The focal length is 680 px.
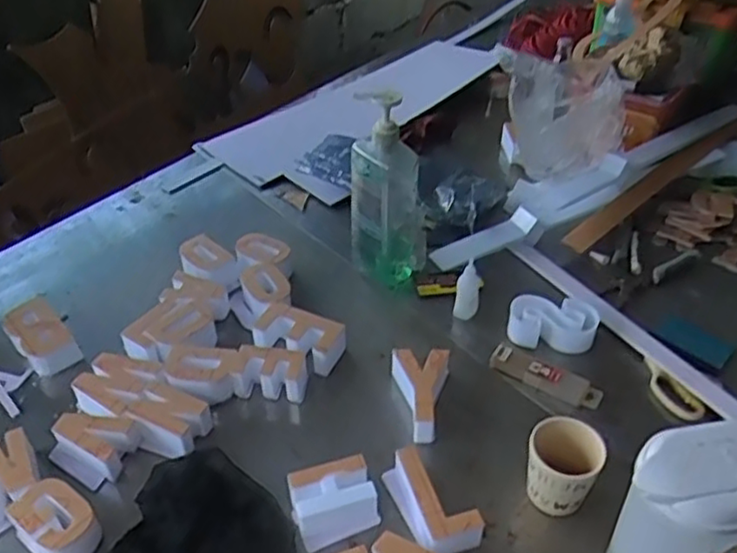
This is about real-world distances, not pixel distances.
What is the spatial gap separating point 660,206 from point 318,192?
0.581 meters

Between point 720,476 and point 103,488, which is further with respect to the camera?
point 103,488

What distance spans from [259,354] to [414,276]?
29.3 cm

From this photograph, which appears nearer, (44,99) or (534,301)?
(534,301)

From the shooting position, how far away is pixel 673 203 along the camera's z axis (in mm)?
1134

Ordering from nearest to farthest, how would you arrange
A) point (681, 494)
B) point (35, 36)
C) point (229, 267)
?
point (681, 494), point (229, 267), point (35, 36)

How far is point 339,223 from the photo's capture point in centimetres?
113.1

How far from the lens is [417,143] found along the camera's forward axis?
1.384m

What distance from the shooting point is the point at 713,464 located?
1.819 ft

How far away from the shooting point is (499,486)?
2.472 ft

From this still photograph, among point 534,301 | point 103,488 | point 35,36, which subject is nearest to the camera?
point 103,488

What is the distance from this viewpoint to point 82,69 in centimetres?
193.7

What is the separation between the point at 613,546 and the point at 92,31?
6.313ft

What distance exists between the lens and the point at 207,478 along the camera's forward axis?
0.751 m

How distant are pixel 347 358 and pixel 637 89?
0.742 m

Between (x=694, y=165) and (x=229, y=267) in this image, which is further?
(x=694, y=165)

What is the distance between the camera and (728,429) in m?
0.580

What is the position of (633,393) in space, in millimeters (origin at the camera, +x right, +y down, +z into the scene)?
(338, 149, 868)

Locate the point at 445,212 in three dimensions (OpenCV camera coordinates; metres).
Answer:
(0.124, -0.103, 1.093)

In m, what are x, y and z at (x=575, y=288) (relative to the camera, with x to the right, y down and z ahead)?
(0.298, 0.017, 0.978)

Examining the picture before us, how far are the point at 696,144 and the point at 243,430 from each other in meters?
0.873

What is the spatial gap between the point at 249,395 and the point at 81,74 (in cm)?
145.7

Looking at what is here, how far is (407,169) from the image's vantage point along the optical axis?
37.10 inches
